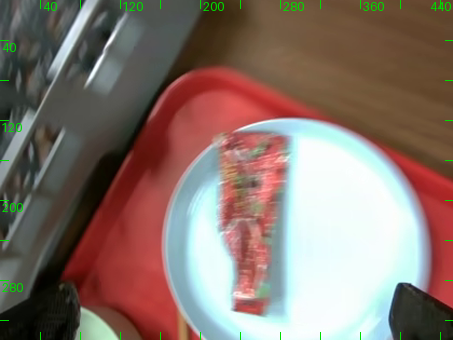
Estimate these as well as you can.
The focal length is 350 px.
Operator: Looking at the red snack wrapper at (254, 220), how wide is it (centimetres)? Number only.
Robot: 4.1
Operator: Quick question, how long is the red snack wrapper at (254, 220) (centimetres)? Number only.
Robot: 13.4
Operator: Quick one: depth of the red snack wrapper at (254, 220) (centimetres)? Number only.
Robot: 26.1
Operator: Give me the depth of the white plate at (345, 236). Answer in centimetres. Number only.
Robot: 25.6
